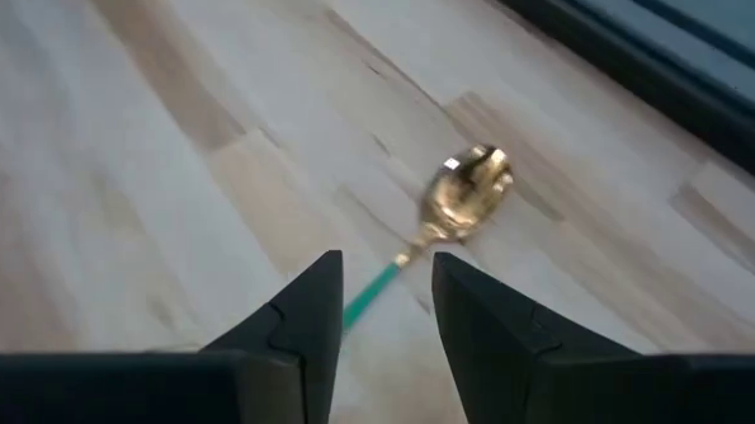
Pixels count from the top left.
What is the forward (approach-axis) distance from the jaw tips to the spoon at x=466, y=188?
9.1 cm.

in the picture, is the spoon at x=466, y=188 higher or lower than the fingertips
Higher.

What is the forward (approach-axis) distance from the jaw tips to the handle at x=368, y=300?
6.3 cm.

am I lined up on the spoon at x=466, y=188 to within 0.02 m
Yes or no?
No.

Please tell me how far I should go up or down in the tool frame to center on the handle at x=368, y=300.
Down 5.4 cm.

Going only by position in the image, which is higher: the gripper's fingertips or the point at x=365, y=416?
The gripper's fingertips.

